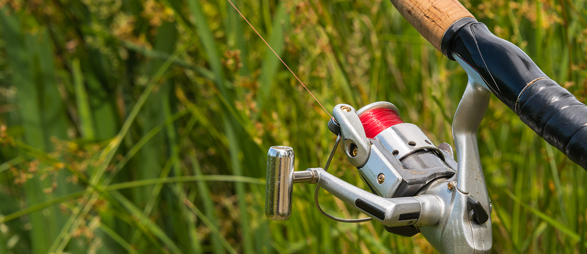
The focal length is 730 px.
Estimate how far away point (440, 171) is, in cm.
48.9
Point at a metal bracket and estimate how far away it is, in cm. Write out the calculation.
Location: (352, 134)
Edges: (341, 104), (363, 165)
Apparent span = √((363 - 341)² + (165 - 104)²) = 65 px
True span ≈ 4.5 cm
Depth = focal length × true span / apparent span = 730 × 4.5 / 65 = 50.5 cm
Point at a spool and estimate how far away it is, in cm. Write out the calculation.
Location: (379, 120)
Edges: (363, 124), (398, 115)
Apparent span = √((398 - 363)² + (124 - 115)²) = 36 px
True span ≈ 2.7 cm
Depth = focal length × true span / apparent span = 730 × 2.7 / 36 = 54.8 cm
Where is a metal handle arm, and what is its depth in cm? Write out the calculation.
Location: (382, 204)
Edges: (307, 181), (438, 218)
Apparent span = √((438 - 307)² + (218 - 181)²) = 136 px
True span ≈ 8.7 cm
Depth = focal length × true span / apparent span = 730 × 8.7 / 136 = 46.7 cm
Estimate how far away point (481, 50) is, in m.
0.434
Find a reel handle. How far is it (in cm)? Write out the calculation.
Location: (279, 183)
Edges: (277, 220), (281, 146)
Apparent span = √((281 - 277)² + (220 - 146)²) = 74 px
True span ≈ 4.7 cm
Depth = focal length × true span / apparent span = 730 × 4.7 / 74 = 46.4 cm
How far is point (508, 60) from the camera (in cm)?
42.1
